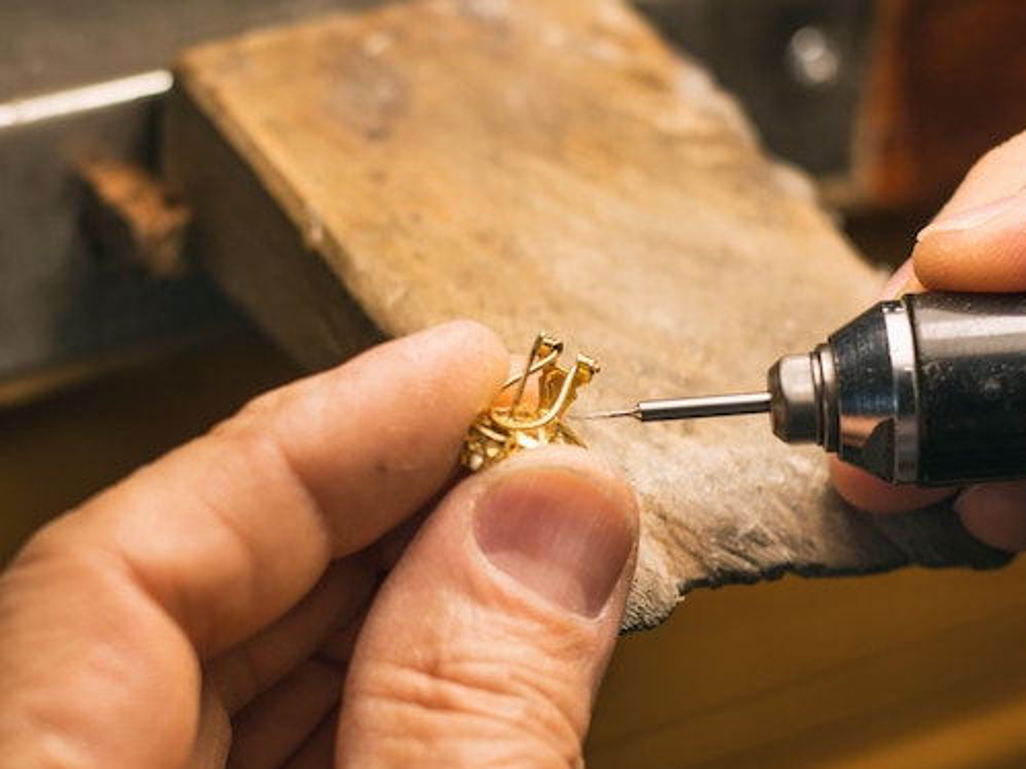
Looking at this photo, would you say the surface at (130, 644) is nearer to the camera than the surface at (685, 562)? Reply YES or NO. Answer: YES
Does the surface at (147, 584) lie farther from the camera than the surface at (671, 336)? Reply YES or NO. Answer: NO
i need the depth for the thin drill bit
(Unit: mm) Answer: 226 mm
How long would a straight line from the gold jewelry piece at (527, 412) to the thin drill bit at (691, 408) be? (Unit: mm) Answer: 16 mm
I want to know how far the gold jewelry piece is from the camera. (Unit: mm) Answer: 229 mm
